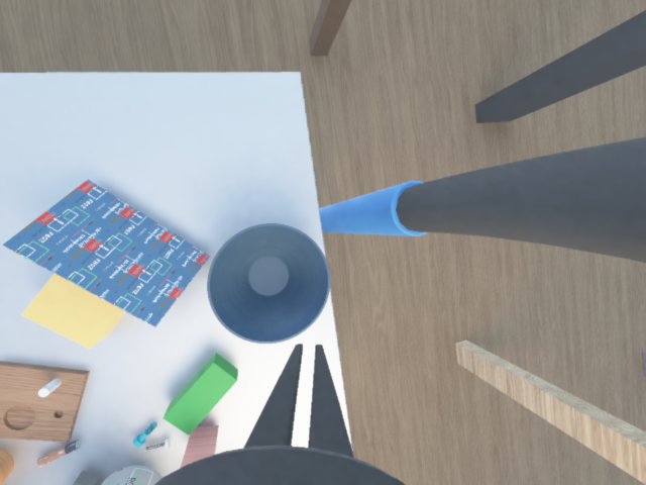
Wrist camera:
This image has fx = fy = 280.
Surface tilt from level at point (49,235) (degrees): 26
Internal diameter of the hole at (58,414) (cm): 1.0
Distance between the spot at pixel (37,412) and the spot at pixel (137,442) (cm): 12.1
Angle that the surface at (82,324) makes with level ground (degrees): 0
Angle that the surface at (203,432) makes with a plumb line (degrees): 0
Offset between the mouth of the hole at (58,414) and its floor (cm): 0.6
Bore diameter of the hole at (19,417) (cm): 3.1
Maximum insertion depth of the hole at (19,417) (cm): 0.5
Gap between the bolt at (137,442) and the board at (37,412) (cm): 7.3
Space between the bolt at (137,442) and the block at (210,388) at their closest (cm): 2.8
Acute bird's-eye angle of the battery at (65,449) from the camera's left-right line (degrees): 20
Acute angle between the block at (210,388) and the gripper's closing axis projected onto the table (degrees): 46
